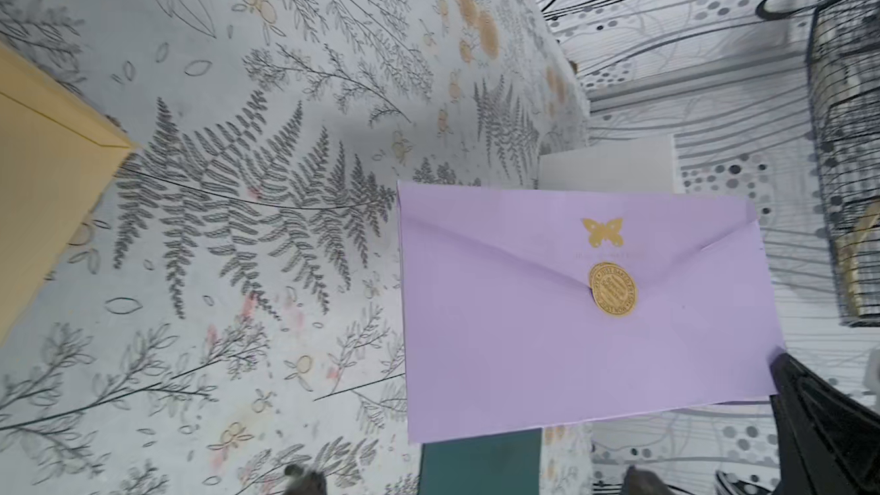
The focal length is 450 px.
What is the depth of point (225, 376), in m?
0.190
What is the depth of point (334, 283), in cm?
24.6
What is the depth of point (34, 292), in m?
0.139
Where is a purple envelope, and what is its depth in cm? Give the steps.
Position in the image: (519, 356)
Opposite edges: (586, 193), (596, 418)
Size in pixels = sqrt((596 - 586)^2 + (418 - 193)^2) = 225 px
Real size ≈ 10.9 cm
Distance = focal length * real size / size in pixels = 450 * 10.9 / 225 = 21.8 cm
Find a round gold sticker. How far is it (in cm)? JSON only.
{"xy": [615, 293], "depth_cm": 23.4}
